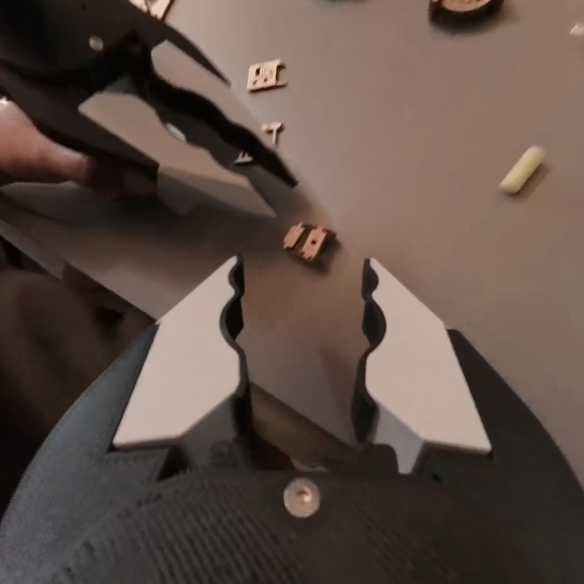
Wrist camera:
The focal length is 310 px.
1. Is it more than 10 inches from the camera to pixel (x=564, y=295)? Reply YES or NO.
NO
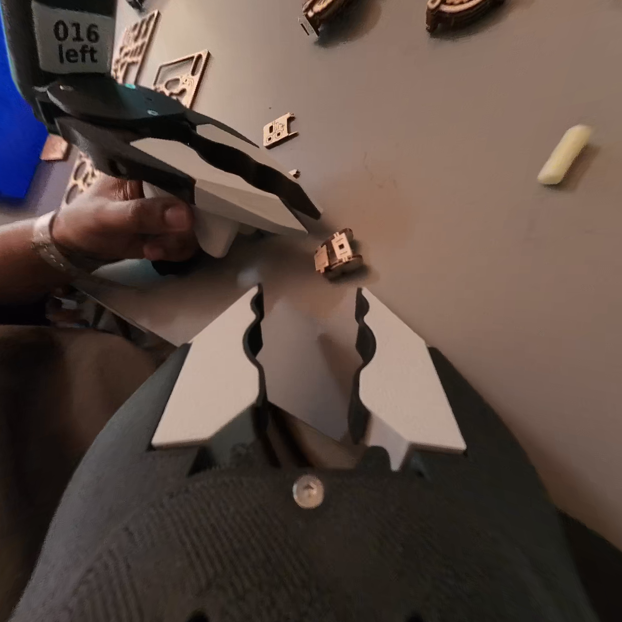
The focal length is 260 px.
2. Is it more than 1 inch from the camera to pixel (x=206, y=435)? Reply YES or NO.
YES
